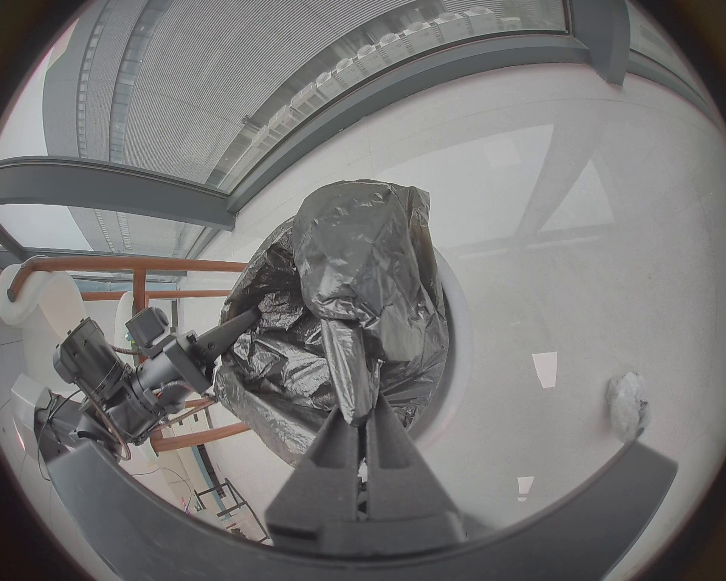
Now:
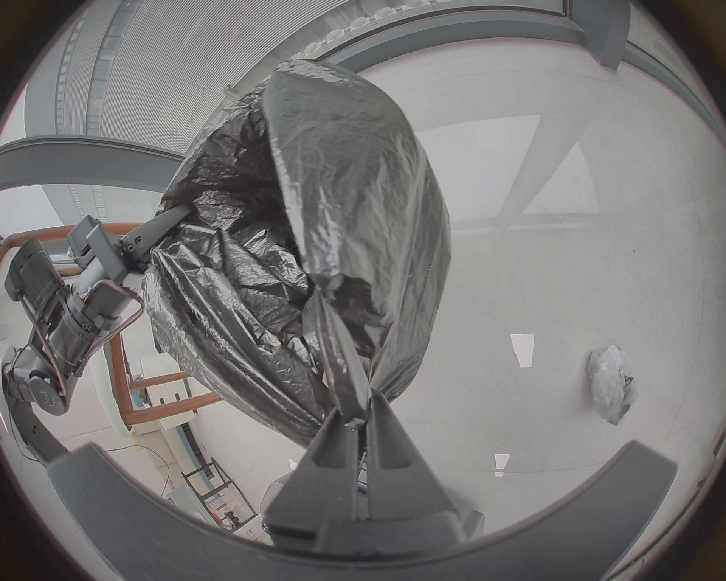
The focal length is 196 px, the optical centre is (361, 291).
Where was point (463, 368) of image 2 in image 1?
[487, 390]
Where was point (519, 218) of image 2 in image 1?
[536, 237]
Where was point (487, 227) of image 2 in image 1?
[505, 249]
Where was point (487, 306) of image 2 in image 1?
[509, 328]
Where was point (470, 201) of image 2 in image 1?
[486, 223]
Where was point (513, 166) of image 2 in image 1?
[526, 185]
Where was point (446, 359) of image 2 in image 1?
[470, 382]
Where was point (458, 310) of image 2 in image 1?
[479, 333]
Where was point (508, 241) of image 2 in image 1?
[526, 261]
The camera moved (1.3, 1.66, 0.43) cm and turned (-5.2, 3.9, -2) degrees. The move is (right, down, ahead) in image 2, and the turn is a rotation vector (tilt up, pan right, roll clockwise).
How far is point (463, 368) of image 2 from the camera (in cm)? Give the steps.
In image 1: (487, 390)
Lens distortion: too large to triangulate
Depth ≈ 29.2 cm
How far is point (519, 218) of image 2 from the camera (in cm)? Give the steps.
In image 1: (536, 237)
Lens distortion: too large to triangulate
Depth ≈ 23.5 cm
